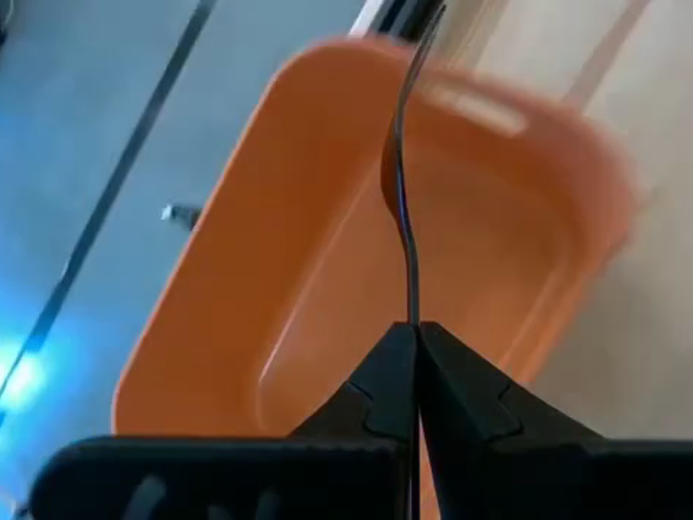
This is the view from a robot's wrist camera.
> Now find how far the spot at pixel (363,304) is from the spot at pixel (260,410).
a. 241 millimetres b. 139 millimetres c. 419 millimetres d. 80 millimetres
d
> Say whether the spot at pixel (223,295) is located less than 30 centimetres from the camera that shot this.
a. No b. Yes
b
